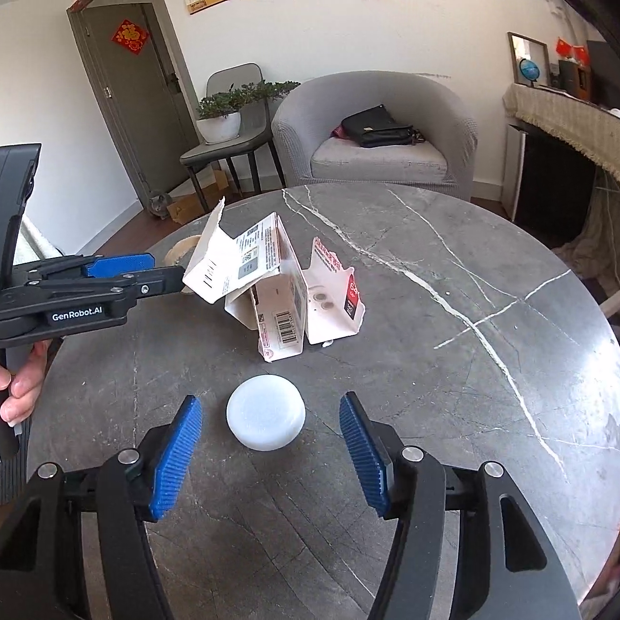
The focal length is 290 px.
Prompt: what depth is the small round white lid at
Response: In this image, the depth of the small round white lid is roughly 0.128 m.

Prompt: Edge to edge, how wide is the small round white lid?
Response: Side to side, the width of the small round white lid is about 0.035 m.

